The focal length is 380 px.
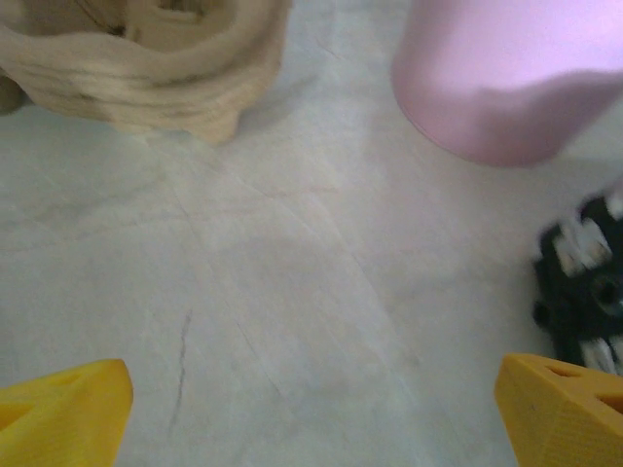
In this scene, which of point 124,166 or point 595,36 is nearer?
point 595,36

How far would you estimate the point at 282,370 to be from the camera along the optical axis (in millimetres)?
148

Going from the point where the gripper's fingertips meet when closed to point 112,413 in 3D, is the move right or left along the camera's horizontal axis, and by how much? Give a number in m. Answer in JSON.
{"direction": "left", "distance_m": 0.046}

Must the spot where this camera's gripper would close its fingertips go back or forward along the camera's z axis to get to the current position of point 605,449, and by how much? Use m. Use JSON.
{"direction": "back", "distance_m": 0.031}

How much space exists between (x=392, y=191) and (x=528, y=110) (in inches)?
2.51

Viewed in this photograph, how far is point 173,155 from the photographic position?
0.184 m

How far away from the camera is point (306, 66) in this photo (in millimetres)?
209

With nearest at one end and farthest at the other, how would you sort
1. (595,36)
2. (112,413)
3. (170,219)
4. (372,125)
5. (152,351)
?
(112,413)
(595,36)
(152,351)
(170,219)
(372,125)

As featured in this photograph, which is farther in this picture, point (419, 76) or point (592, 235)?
point (419, 76)

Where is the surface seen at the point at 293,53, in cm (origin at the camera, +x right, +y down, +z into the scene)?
(-0.8, -10.1, 21.2)

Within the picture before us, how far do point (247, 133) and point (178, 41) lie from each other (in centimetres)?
5.1

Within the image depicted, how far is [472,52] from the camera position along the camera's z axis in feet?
0.476

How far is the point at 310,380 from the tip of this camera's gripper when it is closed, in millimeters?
58

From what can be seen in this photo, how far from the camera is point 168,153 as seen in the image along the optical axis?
0.185 metres

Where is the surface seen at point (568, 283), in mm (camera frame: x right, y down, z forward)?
(93, 17, 136)

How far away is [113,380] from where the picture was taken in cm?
8.6

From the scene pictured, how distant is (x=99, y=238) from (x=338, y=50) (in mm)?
159

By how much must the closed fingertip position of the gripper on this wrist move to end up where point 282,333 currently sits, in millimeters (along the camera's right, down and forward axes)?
(-11, 4, 61)

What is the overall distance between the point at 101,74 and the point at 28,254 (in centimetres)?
9.2

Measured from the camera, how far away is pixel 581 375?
0.252ft

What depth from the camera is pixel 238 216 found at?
0.173 meters

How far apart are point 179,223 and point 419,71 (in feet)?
0.423

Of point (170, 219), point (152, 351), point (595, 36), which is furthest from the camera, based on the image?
point (170, 219)

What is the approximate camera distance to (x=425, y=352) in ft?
0.499

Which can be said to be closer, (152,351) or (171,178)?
(152,351)

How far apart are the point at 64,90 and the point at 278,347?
0.391 ft

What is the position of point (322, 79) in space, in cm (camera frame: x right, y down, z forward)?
(0.8, -8.4, 20.5)
